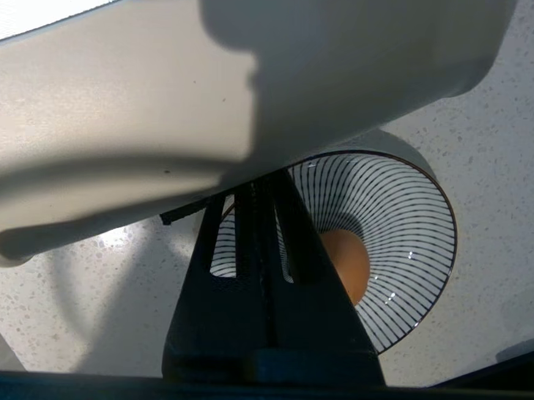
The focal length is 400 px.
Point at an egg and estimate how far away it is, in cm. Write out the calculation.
Location: (348, 262)
Endpoints: (336, 229), (366, 291)
Apparent size = sqrt((366 - 336)^2 + (291 - 229)^2) = 69 px
Real size ≈ 4.2 cm
Distance = focal length * real size / apparent size = 400 * 4.2 / 69 = 24.3 cm
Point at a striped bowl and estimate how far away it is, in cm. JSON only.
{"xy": [407, 216], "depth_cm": 26.9}
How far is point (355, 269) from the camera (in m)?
0.242
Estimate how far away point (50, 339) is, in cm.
28.2
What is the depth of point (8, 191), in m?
0.068
